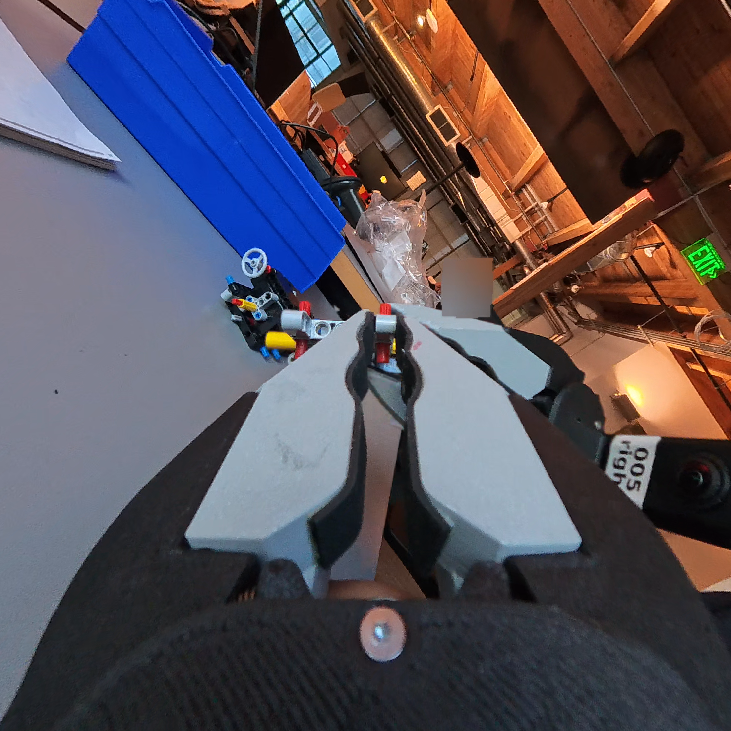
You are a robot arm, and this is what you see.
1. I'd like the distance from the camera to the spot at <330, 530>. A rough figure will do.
Approx. 0.07 metres.
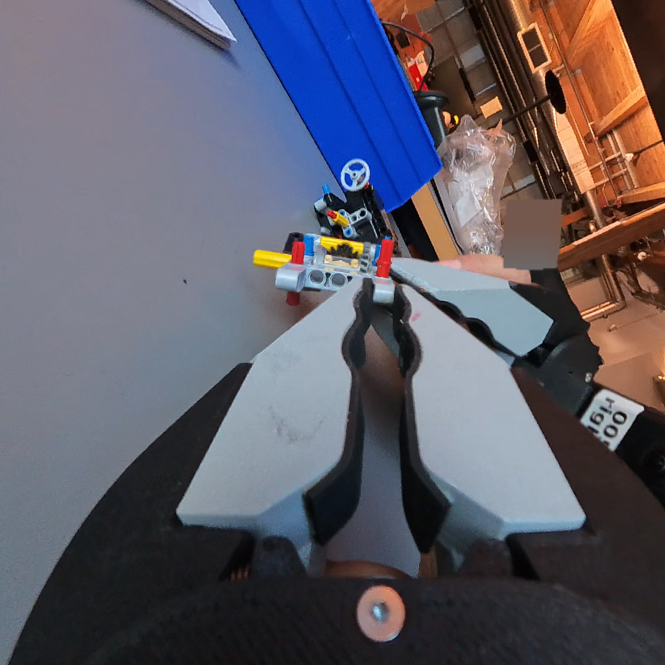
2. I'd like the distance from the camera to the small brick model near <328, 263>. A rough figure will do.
Approx. 0.16 metres.
